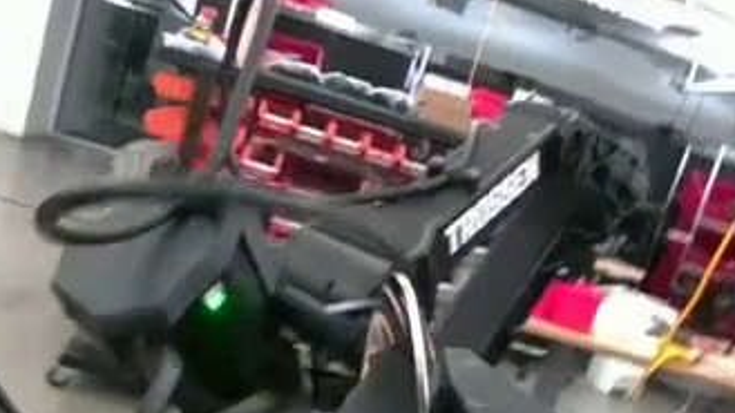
Please identify which of pixel (682,101) and pixel (273,114) is nearest the camera.
Answer: Out of pixel (682,101) and pixel (273,114), closest to the camera is pixel (273,114).
Which has the lower depth value, pixel (675,193) or pixel (45,329)?
Answer: Of pixel (675,193) and pixel (45,329), the camera is closer to pixel (45,329).
How distant is pixel (45,329) from pixel (434,378)?
Answer: The actual distance between pixel (434,378) and pixel (45,329) is close to 9.4 ft.
Using depth, how far is pixel (718,143) from pixel (273,114)?
Answer: The straight-line distance between pixel (718,143) and pixel (273,114) is 12.0 ft.
Is pixel (434,378) less than 0.4 ft out from the lens? Write 1 for yes and 0 for no.
Answer: 1
what is distance of pixel (345,161) to the camera
Answer: Relative to the camera, pixel (345,161) sits at a depth of 6.9 ft.
Give me the direct distance from pixel (675,193) to pixel (345,161).
Answer: The distance from pixel (675,193) to pixel (345,161) is 11.2 ft.
Where along the depth axis is pixel (718,143), counting from the camera?
Answer: The image puts pixel (718,143) at a depth of 15.7 ft.
